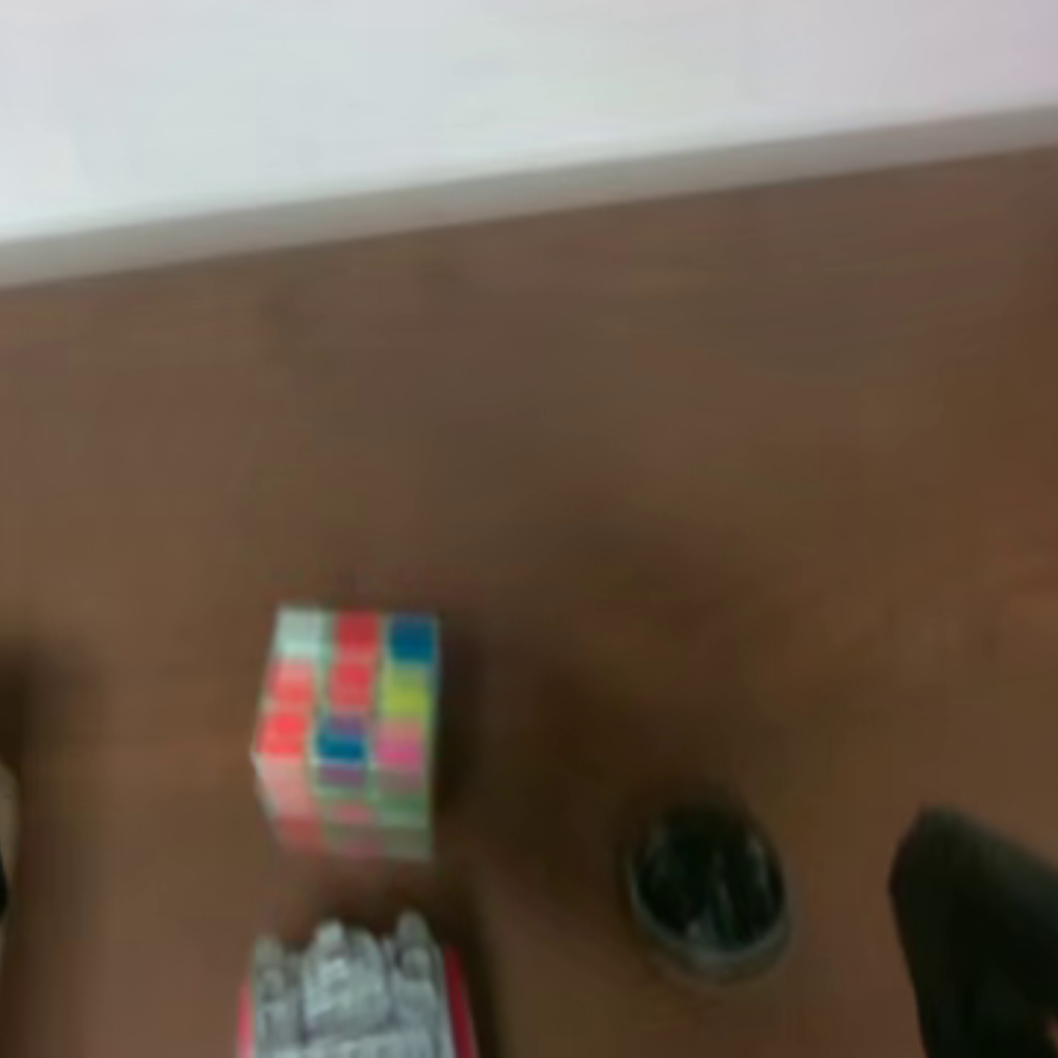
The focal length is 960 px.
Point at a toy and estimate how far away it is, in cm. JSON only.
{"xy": [348, 695], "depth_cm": 30.9}
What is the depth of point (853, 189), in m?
0.549
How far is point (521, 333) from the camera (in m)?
0.488
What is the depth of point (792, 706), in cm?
36.1
